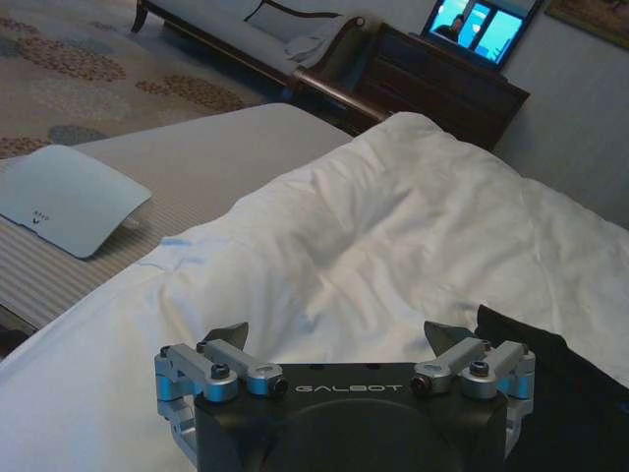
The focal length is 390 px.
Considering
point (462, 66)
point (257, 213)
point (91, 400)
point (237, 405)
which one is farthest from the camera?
point (462, 66)

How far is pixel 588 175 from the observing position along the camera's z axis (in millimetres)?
3032

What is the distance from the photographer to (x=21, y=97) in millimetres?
1682

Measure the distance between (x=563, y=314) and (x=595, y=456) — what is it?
1.023ft

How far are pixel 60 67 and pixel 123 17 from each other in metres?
1.63

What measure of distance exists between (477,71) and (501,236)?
2288 mm

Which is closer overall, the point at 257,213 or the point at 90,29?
the point at 257,213

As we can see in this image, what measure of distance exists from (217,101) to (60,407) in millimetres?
2607

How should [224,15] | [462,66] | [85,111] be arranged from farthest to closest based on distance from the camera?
[224,15]
[462,66]
[85,111]

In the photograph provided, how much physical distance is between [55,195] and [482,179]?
98.9 centimetres

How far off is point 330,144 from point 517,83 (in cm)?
236.5

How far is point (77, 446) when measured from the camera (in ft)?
0.70

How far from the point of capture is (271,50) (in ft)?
9.28

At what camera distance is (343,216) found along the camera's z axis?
570mm

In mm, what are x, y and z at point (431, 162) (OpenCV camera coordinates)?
(322, -216, 1077)

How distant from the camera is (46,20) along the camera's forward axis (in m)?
2.54

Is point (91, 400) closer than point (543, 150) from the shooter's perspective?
Yes

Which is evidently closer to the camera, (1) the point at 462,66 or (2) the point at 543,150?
(1) the point at 462,66

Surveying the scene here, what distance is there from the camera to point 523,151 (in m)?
3.12

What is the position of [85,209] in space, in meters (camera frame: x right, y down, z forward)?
(-0.336, -0.045, 0.565)

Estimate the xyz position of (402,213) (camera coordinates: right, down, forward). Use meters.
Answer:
(0.153, -0.047, 0.688)

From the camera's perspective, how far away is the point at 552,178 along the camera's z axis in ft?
10.25

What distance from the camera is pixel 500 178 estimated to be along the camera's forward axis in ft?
3.84
